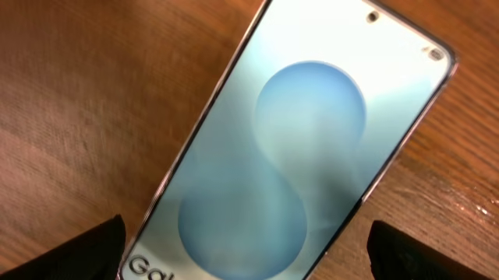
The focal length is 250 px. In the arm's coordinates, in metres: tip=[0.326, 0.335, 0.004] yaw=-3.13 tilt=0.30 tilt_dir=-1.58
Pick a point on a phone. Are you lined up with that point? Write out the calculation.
Phone: at (304, 140)
Spot straight below the gripper: (246, 220)
Gap right in the picture ≈ 0.021 m
Gap up in the picture ≈ 0.034 m
Picture right, in the arm's axes = (cos(yaw), sin(yaw)) = (cos(-3.13), sin(-3.13)) = (-1.000, -0.012)
Picture up, in the arm's axes = (-sin(yaw), cos(yaw)) = (0.012, -1.000)
Move = gap right · picture right + gap up · picture up = 0.021 · (-1.000, -0.012) + 0.034 · (0.012, -1.000) = (-0.021, -0.034) m
Target = tip + move = (0.326, 0.335) + (-0.021, -0.034) = (0.305, 0.301) m
Distance to move = √((-0.021)² + (-0.034)²) = 0.040 m
Lined up (within 0.02 m)? 0.040 ≥ 0.02, so no
